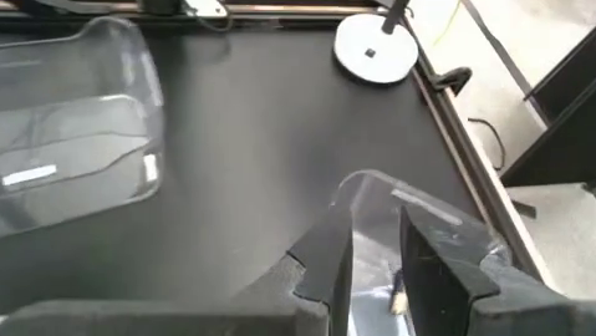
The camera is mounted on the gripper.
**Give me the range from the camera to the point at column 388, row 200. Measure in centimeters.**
39.6 cm.

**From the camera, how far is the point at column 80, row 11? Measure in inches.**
21.3 in.

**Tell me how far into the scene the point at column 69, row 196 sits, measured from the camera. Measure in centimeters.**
43.3 cm.

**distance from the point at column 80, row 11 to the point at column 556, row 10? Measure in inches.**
123.7 in.

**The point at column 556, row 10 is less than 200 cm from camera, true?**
No.

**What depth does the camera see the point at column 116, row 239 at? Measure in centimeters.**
41.9 cm.

